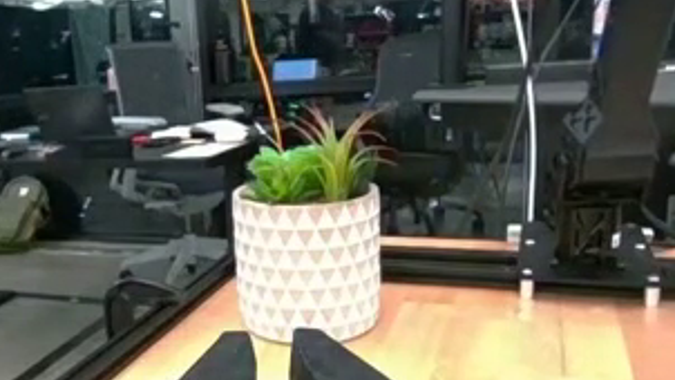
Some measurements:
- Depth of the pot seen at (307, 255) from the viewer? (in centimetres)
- Looks like 61.1 cm.
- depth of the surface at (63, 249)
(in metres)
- It's about 3.512 m away.
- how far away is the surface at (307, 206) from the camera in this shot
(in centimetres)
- That's 60.5 cm.
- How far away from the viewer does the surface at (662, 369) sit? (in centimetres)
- Depth: 58.8 cm.
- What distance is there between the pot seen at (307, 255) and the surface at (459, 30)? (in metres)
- roughly 0.816 m
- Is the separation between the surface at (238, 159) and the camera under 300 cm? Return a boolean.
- true
